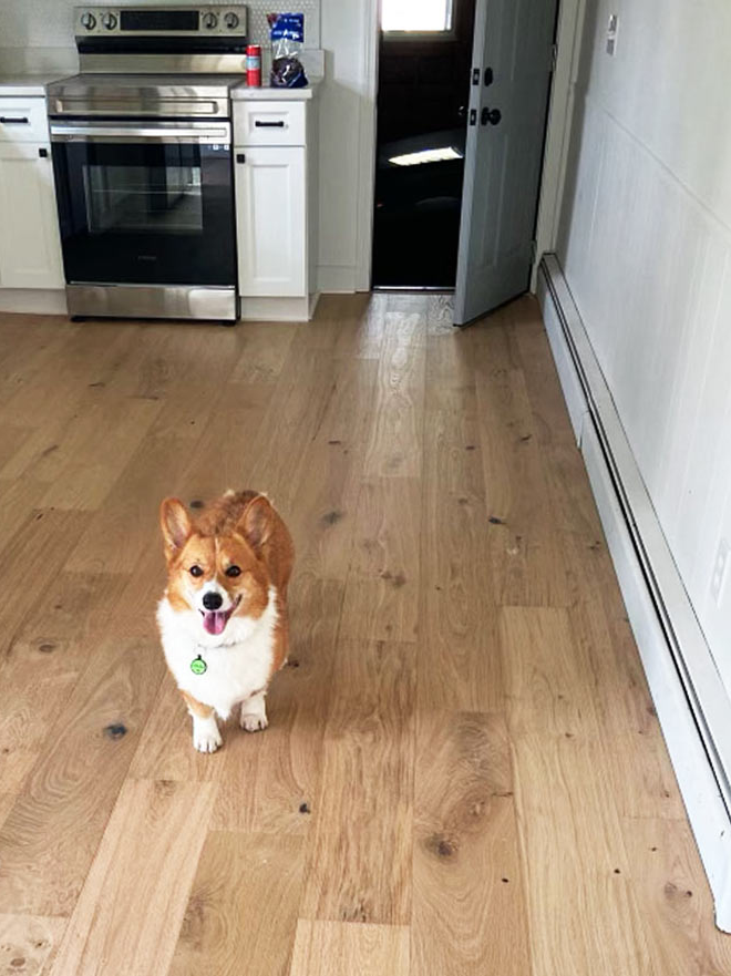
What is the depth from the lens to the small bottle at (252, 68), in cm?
412.9
